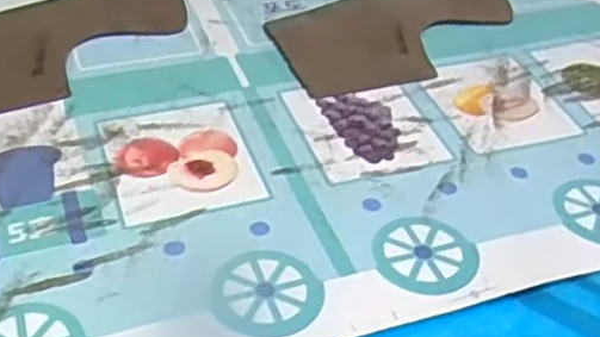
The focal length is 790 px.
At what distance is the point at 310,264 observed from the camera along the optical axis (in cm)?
29.5

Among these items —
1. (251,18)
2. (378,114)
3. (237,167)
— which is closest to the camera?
(237,167)

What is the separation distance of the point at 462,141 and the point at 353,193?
6.5 cm

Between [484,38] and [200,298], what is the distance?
22.9 centimetres

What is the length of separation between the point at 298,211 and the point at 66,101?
0.401 feet

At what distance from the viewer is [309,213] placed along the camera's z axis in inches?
12.48

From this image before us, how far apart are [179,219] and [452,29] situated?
0.649 ft

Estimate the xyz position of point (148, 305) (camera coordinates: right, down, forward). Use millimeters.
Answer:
(-53, 48, 276)

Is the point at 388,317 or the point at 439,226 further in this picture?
the point at 439,226

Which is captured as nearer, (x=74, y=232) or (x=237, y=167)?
(x=74, y=232)

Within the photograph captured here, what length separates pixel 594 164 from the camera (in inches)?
13.93

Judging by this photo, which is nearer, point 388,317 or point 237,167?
point 388,317

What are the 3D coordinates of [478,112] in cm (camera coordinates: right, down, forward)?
(8.5, -2.7, 37.6)

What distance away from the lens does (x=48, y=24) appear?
398 millimetres

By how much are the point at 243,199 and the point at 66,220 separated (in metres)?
0.07

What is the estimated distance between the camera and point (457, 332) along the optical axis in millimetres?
285

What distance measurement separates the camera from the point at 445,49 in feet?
1.34

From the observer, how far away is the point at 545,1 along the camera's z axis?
1.514 ft

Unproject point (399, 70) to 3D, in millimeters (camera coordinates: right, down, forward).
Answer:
(50, -49, 397)

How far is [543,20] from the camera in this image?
0.45 meters

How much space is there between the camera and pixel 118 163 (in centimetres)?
33.0

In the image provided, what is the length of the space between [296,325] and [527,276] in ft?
0.30

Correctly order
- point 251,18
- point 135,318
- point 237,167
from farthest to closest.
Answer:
1. point 251,18
2. point 237,167
3. point 135,318
